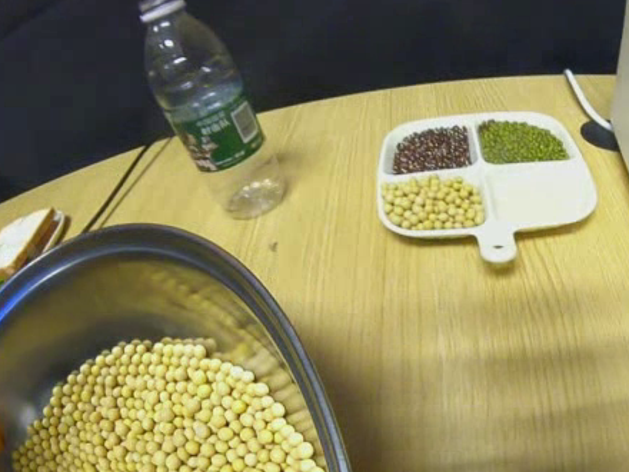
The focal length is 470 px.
depth excess of pixel (77, 152) over pixel (173, 166) ... 15.6 centimetres
farther from viewpoint pixel (69, 262) vs the divided tray near (486, 173) ... the divided tray near (486, 173)
distant one of pixel (609, 285), pixel (390, 456) ... pixel (609, 285)
